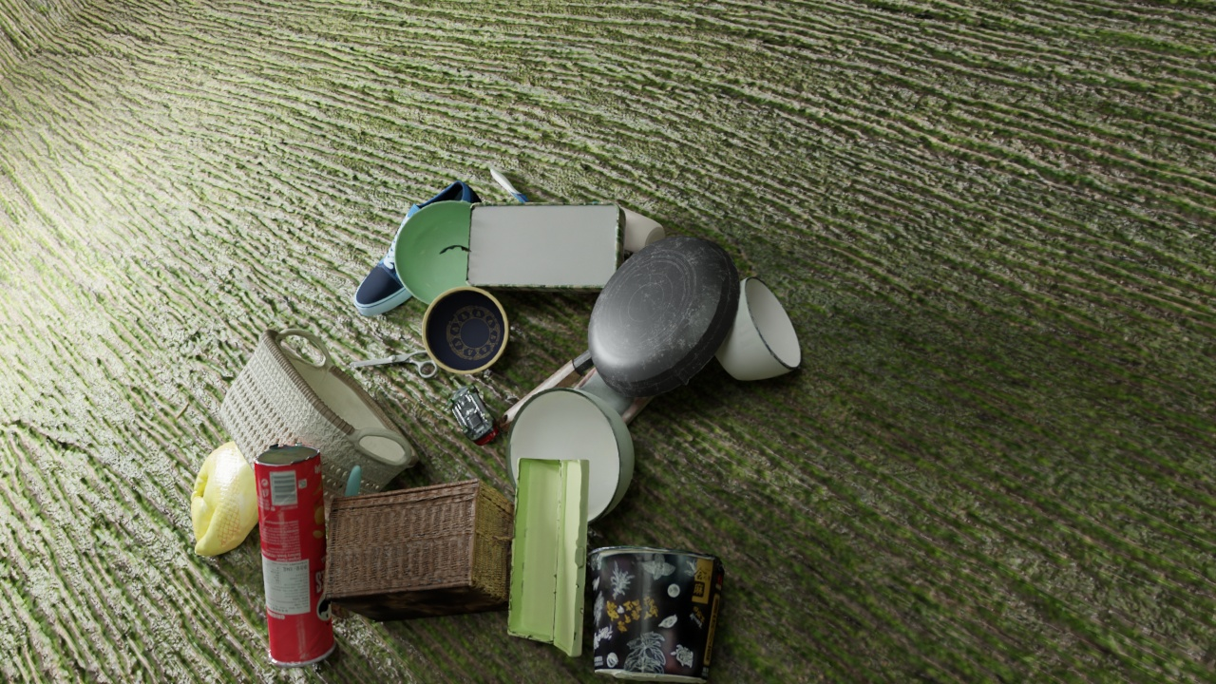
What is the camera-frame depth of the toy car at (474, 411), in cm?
108.4
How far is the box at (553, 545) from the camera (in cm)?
88.3
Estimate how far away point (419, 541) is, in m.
0.895
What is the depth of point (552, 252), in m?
1.101
